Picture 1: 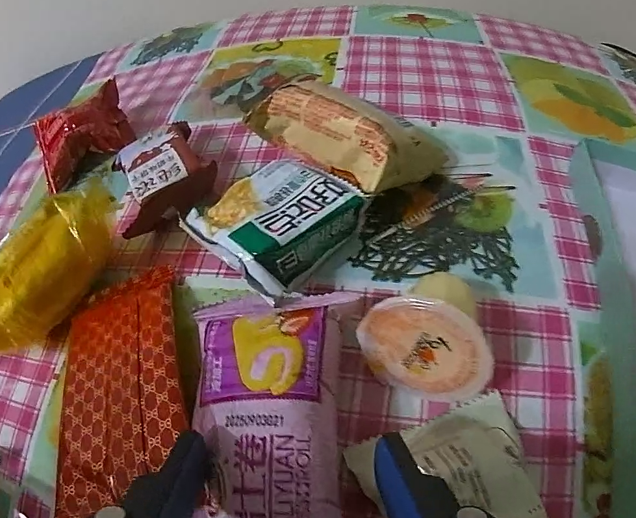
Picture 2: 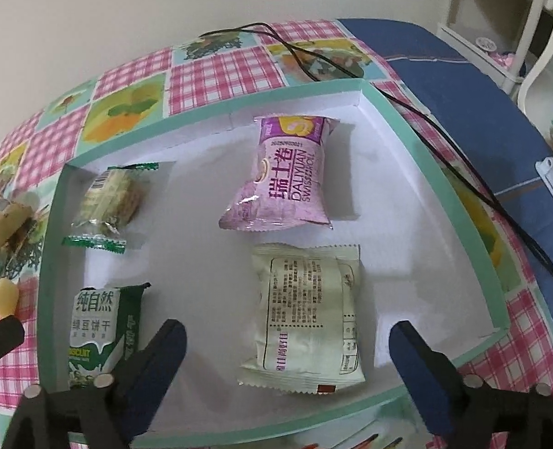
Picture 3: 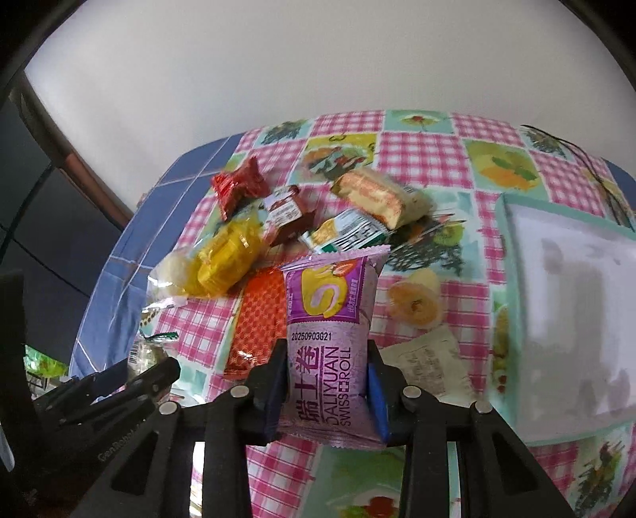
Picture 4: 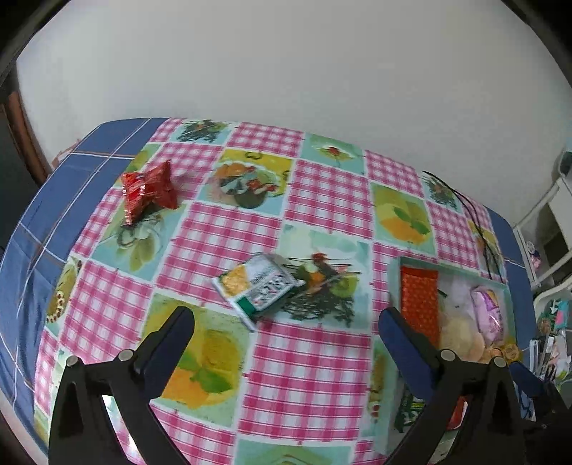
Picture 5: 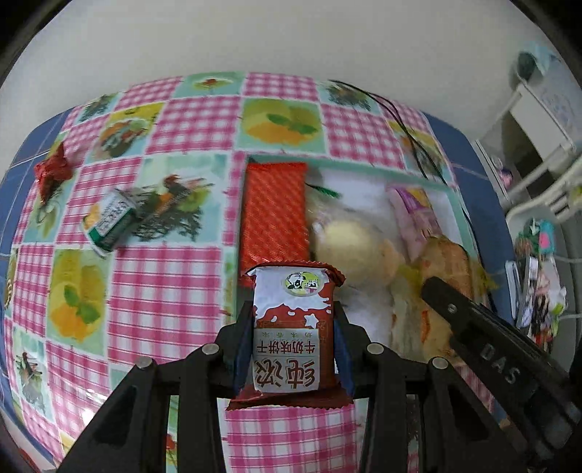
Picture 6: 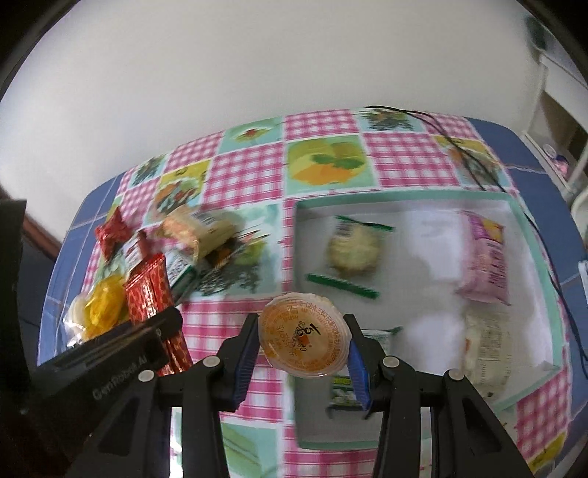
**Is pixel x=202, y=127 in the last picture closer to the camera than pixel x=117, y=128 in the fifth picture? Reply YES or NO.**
NO.

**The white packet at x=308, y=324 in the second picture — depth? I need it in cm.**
About 13.2 cm.

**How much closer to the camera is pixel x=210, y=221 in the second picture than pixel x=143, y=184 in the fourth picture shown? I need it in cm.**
3.1 cm.

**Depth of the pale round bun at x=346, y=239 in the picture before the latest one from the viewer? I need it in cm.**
About 17.7 cm.

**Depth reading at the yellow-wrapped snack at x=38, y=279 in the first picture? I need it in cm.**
About 15.2 cm.

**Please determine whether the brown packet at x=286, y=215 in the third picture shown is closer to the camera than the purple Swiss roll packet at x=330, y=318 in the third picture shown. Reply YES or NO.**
NO.

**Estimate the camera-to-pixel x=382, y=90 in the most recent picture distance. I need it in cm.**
About 31.3 cm.

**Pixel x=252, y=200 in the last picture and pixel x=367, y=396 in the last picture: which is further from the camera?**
Pixel x=252, y=200 in the last picture.

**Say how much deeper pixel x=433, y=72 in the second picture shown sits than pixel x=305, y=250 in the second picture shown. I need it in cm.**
About 11.2 cm.

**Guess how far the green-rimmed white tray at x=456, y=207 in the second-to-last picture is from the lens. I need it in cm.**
About 25.1 cm.

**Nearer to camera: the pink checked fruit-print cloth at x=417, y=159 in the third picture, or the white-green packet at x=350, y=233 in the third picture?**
The white-green packet.

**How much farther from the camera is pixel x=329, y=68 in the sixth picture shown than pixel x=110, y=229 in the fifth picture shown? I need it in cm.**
12.1 cm.

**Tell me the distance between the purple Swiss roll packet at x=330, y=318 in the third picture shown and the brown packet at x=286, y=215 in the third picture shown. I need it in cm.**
About 18.0 cm.

